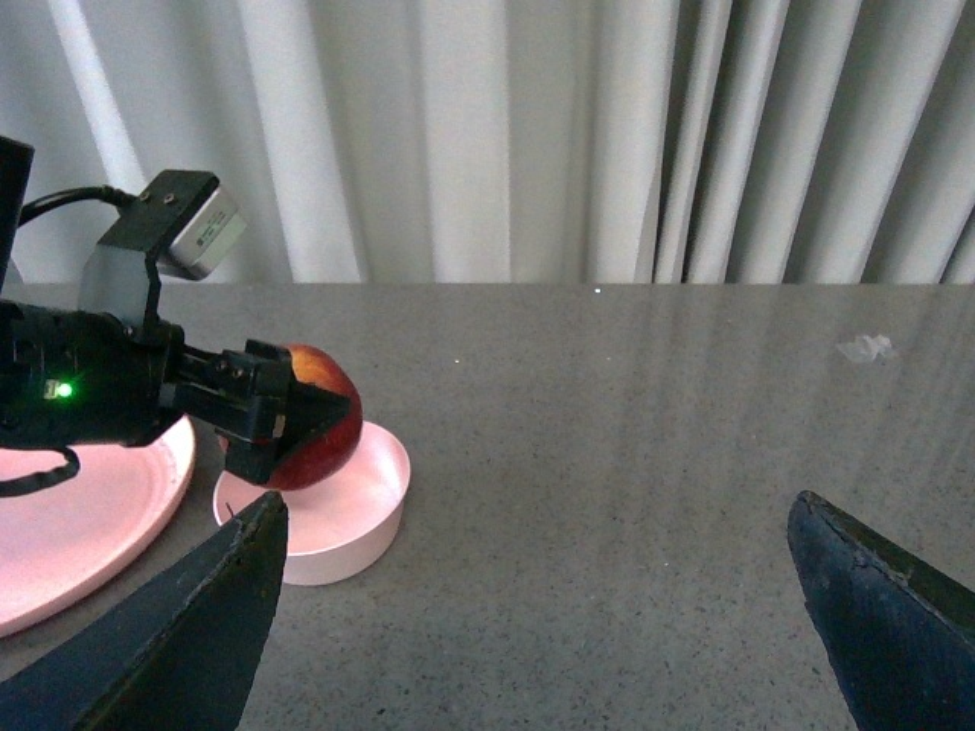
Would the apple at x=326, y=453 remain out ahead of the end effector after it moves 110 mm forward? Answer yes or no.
yes

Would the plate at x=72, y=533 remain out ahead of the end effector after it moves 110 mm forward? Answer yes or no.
yes

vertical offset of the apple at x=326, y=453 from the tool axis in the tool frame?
down 0.14 m

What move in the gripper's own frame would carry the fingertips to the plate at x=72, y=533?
left 0.28 m, down 0.22 m, forward 0.21 m

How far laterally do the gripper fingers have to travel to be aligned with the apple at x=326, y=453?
left 0.10 m

